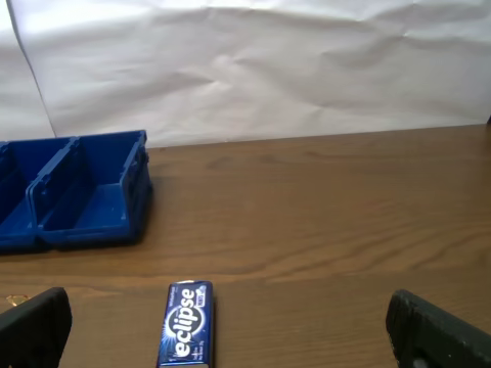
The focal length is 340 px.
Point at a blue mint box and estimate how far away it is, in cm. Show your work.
Location: (188, 323)
Edge pixels: (164, 323), (213, 324)
Size in the image = √((213 - 164)² + (324 - 323)²) = 49 px
Real size ≈ 3.8 cm
Depth = focal length × real size / size in the image = 340 × 3.8 / 49 = 26.4 cm
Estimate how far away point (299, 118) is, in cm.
59.7
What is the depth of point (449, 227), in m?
0.379
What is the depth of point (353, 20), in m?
0.515
